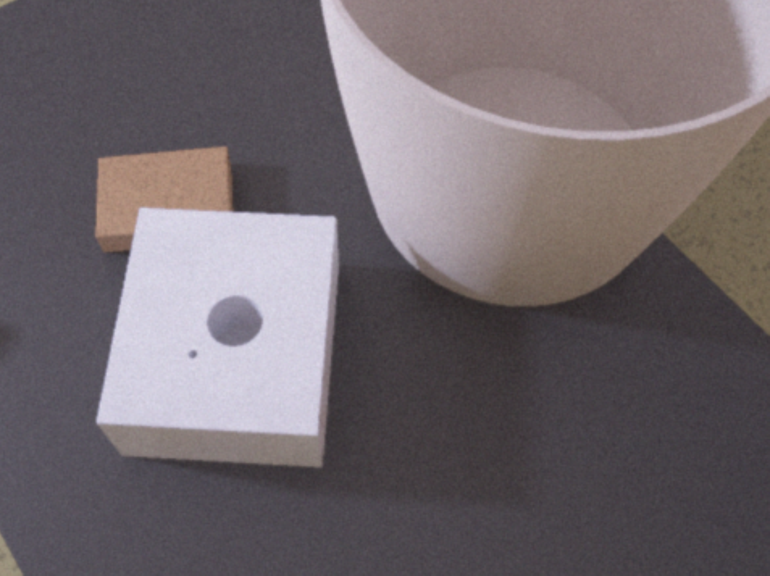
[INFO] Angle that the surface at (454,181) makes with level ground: 84 degrees
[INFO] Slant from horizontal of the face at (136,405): 0 degrees
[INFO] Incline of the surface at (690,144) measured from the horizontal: 87 degrees
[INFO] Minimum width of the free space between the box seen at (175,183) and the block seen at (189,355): 0.5 centimetres
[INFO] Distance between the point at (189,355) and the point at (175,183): 13.6 centimetres
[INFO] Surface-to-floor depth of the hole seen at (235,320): 3.6 centimetres
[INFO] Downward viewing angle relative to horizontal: 63 degrees
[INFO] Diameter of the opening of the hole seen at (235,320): 3.0 centimetres
